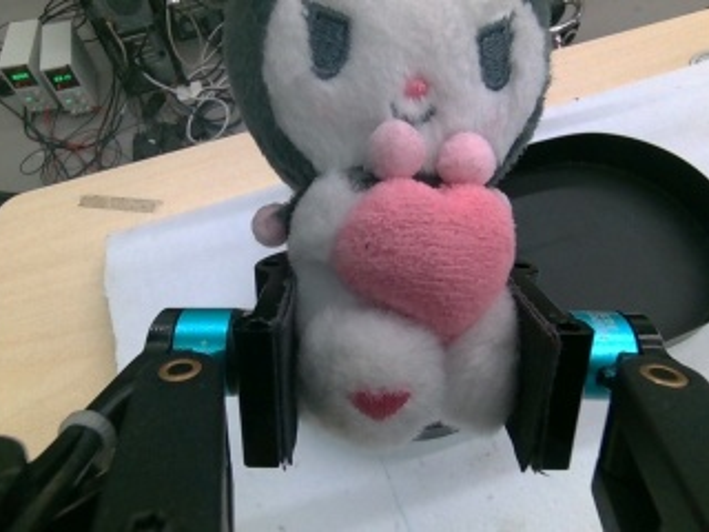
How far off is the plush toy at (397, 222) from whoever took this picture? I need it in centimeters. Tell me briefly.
Depth: 6.7 cm.
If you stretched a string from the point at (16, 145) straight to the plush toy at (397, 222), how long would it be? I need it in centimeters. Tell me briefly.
159.1 cm or so.
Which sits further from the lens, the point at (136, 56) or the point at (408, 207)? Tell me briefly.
The point at (136, 56), by depth.
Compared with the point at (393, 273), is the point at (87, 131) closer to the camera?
No.
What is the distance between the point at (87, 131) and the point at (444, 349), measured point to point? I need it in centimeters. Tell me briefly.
Roughly 147.8 cm.
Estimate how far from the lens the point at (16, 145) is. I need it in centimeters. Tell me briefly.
About 130.6 cm.
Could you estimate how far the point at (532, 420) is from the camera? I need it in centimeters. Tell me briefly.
Estimated at 7.8 cm.
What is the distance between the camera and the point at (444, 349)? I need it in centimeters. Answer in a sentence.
The depth is 7.9 cm.
